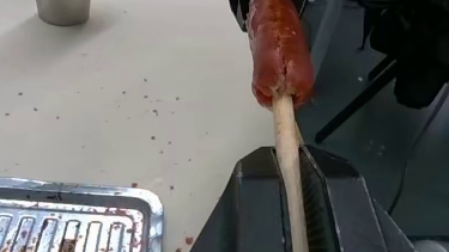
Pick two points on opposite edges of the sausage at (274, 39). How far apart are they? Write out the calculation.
True size ≈ 1.6 cm
Opposite edges: (249, 41), (304, 37)
Size in the image = sqrt((304 - 249)^2 + (41 - 37)^2) = 55 px
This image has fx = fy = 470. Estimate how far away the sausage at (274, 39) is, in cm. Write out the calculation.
Distance = focal length * true size / size in the image = 470 * 1.6 / 55 = 13.7 cm
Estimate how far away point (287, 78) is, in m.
0.12
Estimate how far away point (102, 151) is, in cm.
32.2
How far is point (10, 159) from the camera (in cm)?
29.7
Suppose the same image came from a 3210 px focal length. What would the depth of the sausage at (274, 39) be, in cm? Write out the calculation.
Distance = focal length * true size / size in the image = 3210 * 1.6 / 55 = 93.4 cm
